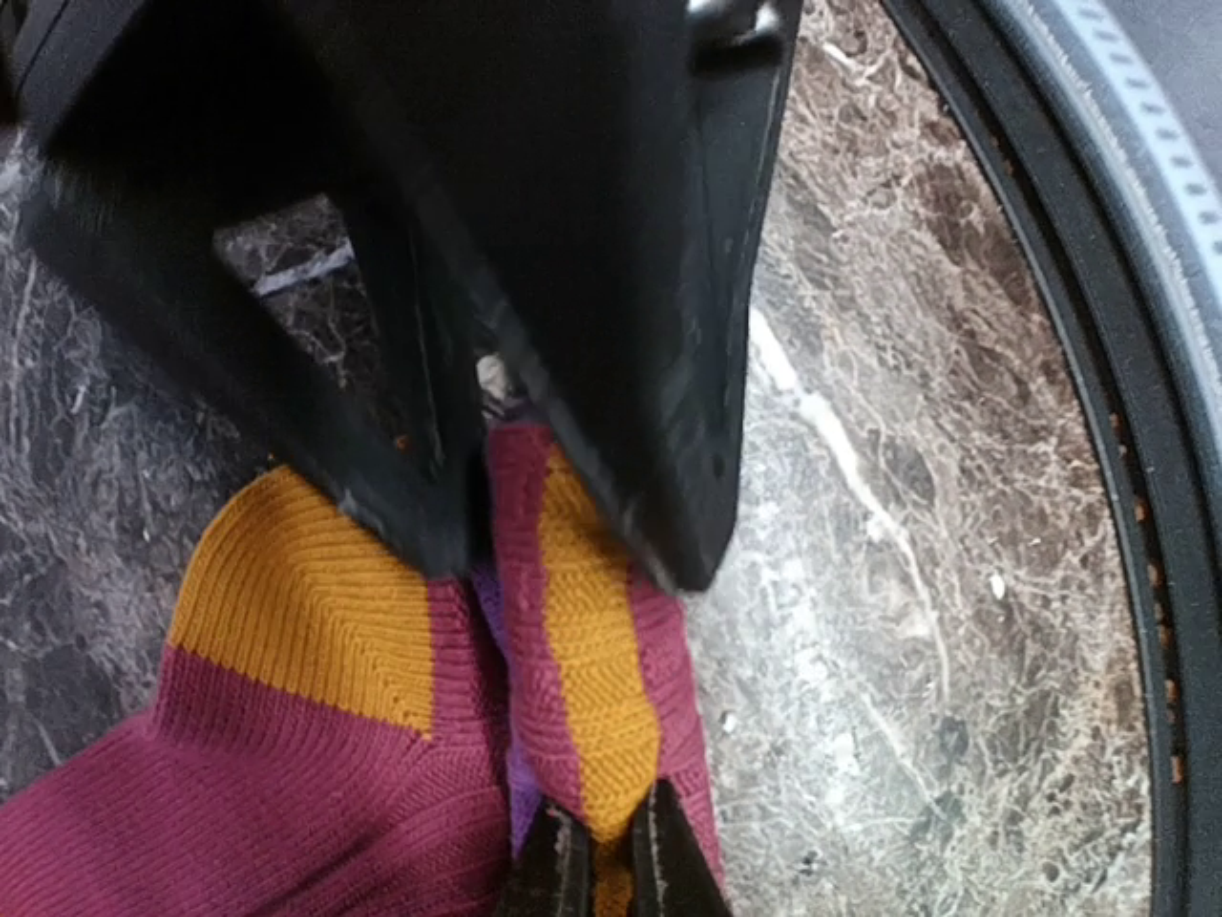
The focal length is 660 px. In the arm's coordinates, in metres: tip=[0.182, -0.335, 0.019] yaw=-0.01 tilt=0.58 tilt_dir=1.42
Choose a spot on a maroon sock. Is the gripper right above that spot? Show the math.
Maroon sock: pixel (287, 803)
Where the gripper would land: (611, 808)
Gap right in the image ~ -0.056 m
Gap up in the image ~ -0.004 m
Image right, in the arm's axes = (cos(yaw), sin(yaw)) = (cos(-0.01), sin(-0.01)) = (1.000, -0.010)
Image up, in the arm's axes = (-sin(yaw), cos(yaw)) = (0.010, 1.000)
Move = gap right * image right + gap up * image up = -0.056 * (1.000, -0.010) + (-0.004) * (0.010, 1.000) = (-0.056, -0.003) m
New position = tip + move = (0.182, -0.335) + (-0.056, -0.003) = (0.126, -0.338) m
Length of the move = sqrt((-0.056)**2 + (-0.003)**2) = 0.056 m
Lined up (within 0.02 m)? 0.056 >= 0.02, so no
